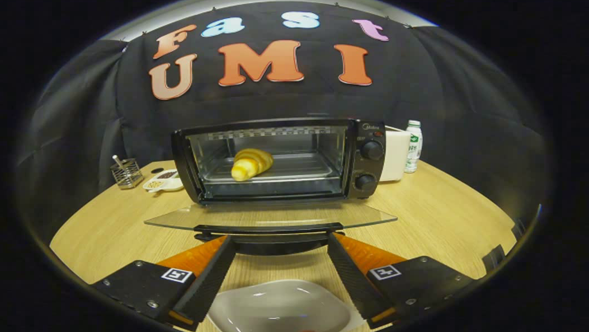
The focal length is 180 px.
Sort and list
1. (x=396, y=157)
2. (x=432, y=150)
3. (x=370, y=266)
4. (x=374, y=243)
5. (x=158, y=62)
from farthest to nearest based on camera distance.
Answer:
(x=432, y=150) → (x=158, y=62) → (x=396, y=157) → (x=374, y=243) → (x=370, y=266)

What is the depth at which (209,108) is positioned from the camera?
29.52 inches

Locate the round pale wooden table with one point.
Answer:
(449, 213)

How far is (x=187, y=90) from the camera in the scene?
27.48 inches

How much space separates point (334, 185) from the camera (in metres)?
0.328

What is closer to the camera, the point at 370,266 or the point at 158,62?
the point at 370,266

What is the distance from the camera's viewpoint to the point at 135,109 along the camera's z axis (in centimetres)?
69.6

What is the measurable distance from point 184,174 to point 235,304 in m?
0.255

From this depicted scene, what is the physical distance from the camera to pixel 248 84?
28.17 inches

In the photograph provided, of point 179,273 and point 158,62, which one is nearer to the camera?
point 179,273

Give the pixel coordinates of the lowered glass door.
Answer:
[270, 217]

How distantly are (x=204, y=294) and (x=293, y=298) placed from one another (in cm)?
13.2

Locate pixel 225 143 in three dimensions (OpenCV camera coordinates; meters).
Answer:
(-0.182, -0.070, 0.459)

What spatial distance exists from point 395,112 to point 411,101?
0.139 m

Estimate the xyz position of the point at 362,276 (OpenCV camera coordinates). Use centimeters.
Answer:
(3.9, 6.7, 7.7)

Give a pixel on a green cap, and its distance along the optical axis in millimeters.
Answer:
(414, 124), 443 millimeters

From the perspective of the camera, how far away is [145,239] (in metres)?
0.224

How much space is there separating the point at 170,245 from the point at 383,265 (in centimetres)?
30.6

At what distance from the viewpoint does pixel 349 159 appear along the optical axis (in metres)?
0.293

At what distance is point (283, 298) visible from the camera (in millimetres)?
151
